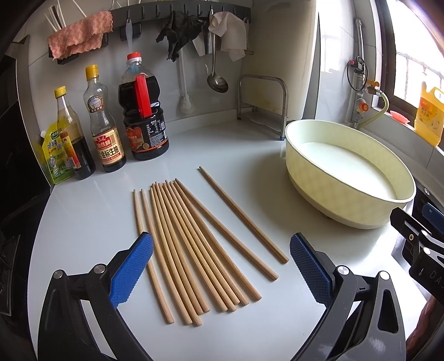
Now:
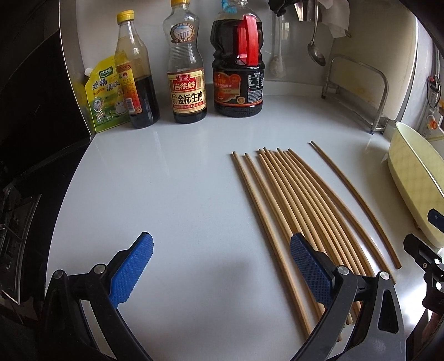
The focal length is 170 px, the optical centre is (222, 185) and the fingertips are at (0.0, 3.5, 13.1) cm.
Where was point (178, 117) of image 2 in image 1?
[105, 168]
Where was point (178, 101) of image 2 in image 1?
[102, 156]
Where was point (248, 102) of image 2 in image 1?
[152, 146]
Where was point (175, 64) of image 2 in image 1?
[95, 128]
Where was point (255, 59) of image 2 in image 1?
[148, 111]
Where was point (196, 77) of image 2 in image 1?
[110, 136]
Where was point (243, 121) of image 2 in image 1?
[153, 161]
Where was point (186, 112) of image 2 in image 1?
[110, 163]
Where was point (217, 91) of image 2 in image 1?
[130, 142]
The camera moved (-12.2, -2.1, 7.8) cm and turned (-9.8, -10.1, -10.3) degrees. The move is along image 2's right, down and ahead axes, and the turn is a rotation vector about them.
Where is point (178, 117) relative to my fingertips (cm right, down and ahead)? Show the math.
In image 1: (105, 168)
Lens distortion: too large to triangulate
Depth ≈ 29.3 cm
Right of the camera ≈ -8.2 cm
Down from the camera ≈ -12.7 cm
From the fingertips = (right, down, depth) - fingertips = (-8.2, -12.7, 29.3) - (0.0, 3.5, 13.1) = (-8.2, -16.2, 16.2) cm
Between the fingers? no
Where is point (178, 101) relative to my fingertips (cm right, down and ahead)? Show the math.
In image 1: (102, 156)
Lens distortion: too large to triangulate
Depth ≈ 26.4 cm
Right of the camera ≈ -7.6 cm
Down from the camera ≈ -14.7 cm
From the fingertips = (right, down, depth) - fingertips = (-7.6, -14.7, 26.4) - (0.0, 3.5, 13.1) = (-7.6, -18.2, 13.3) cm
Between the fingers? no
